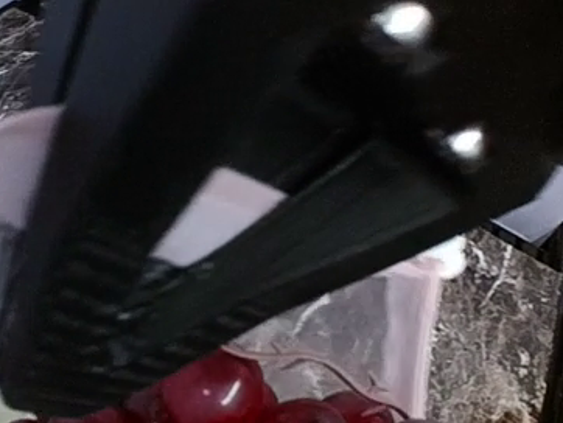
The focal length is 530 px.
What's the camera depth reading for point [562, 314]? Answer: 46.9 cm
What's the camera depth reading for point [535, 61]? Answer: 4.8 cm
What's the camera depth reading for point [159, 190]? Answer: 4.4 cm
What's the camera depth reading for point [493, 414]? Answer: 38.8 cm
